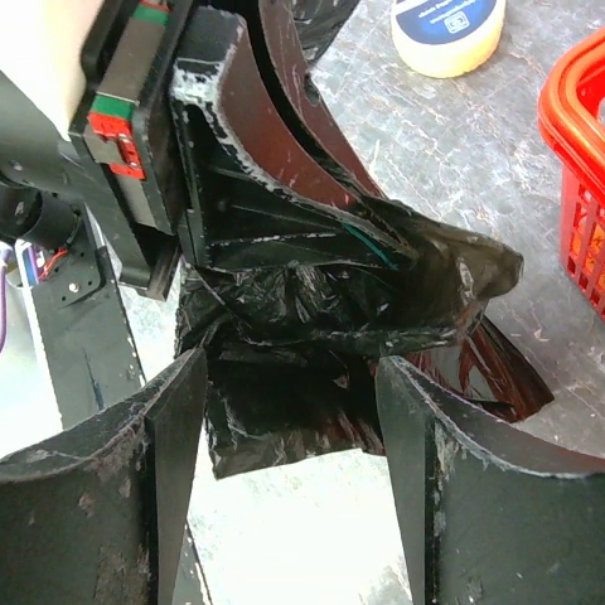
Along the line the hand is pointing, how far ahead of the fingertips does the round white tub at [446, 28] lie? 41 centimeters
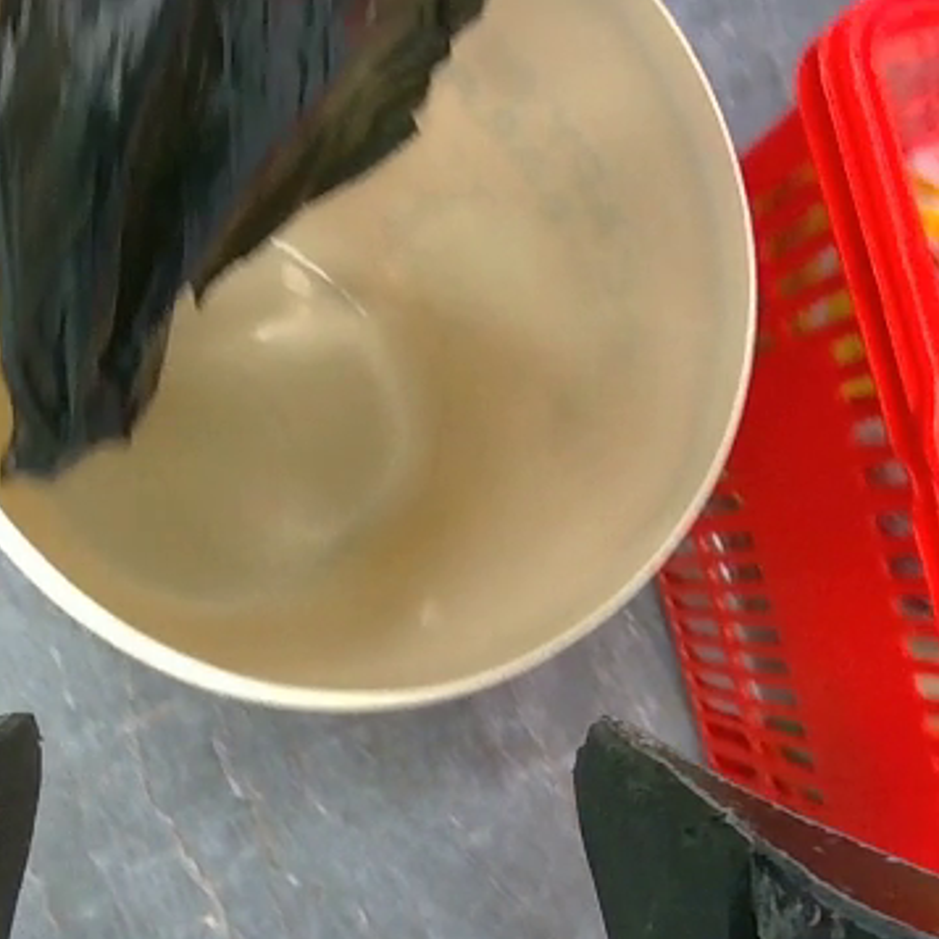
Along the line the hand is pointing, how far ahead of the fingertips does the bin at [535, 537] lie? 17 centimeters
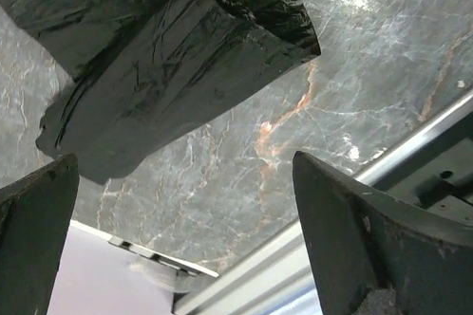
Along the line the hand is pointing, how far ahead of the fingertips does the metal rail at [412, 160] lie? 3 centimeters
